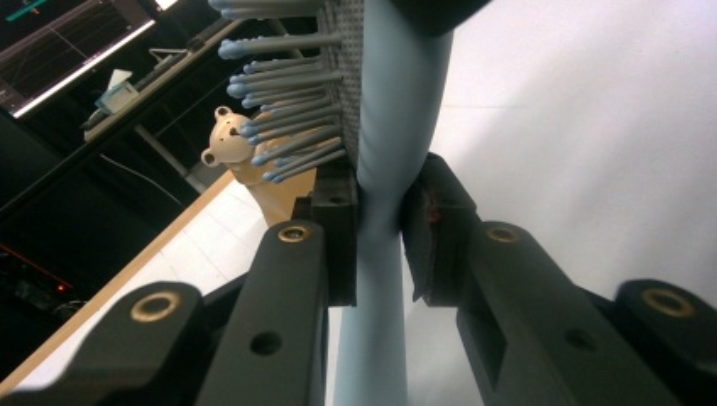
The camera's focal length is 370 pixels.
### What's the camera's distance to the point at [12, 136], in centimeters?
119 centimeters

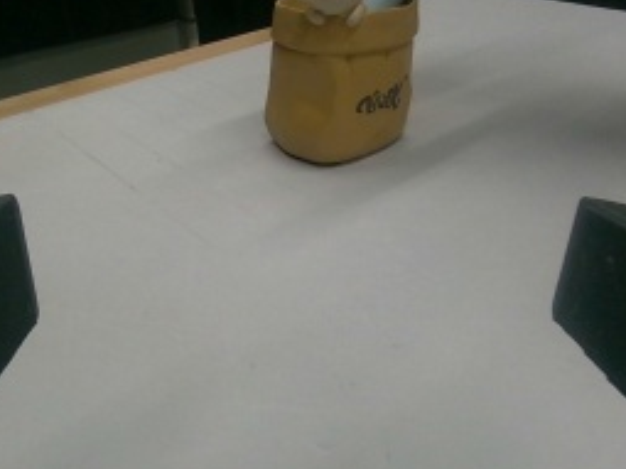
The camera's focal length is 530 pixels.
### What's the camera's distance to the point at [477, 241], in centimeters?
24 centimeters

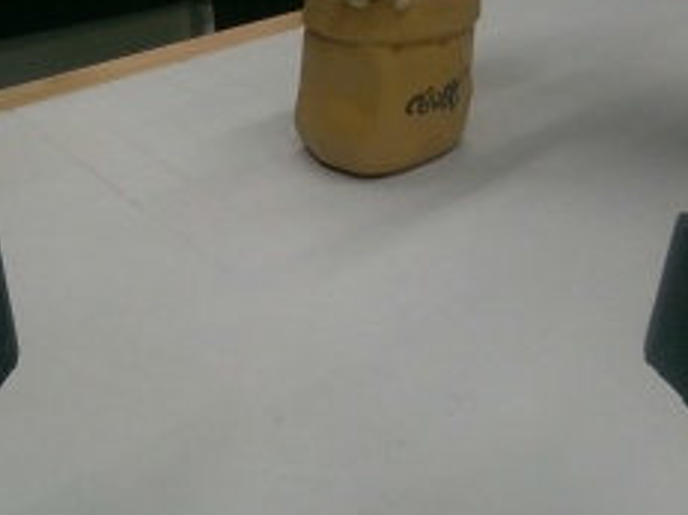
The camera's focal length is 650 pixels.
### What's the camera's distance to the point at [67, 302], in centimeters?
22 centimeters

